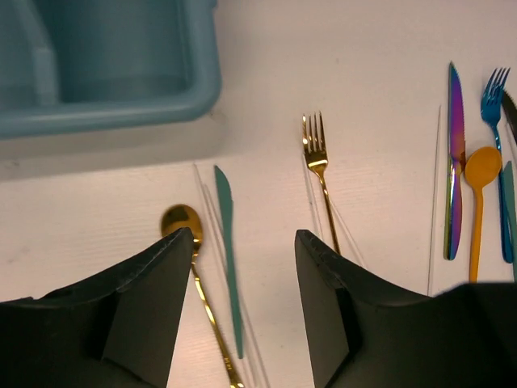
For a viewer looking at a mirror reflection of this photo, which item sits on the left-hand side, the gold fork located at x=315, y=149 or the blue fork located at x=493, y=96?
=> the blue fork
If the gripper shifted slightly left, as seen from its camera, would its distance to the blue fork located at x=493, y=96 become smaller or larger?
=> larger
